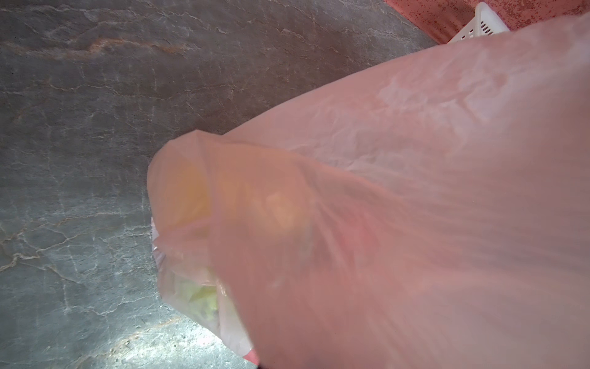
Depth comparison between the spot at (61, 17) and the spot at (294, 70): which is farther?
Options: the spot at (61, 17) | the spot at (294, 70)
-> the spot at (294, 70)
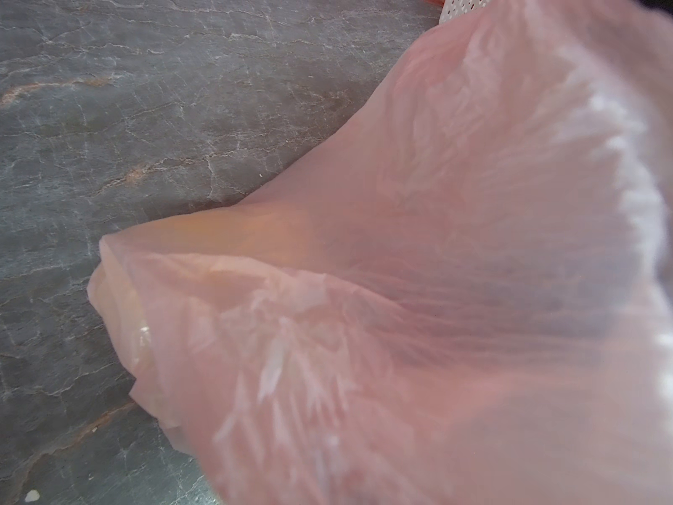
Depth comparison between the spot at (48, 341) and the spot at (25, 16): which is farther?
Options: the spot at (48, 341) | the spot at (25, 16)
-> the spot at (25, 16)
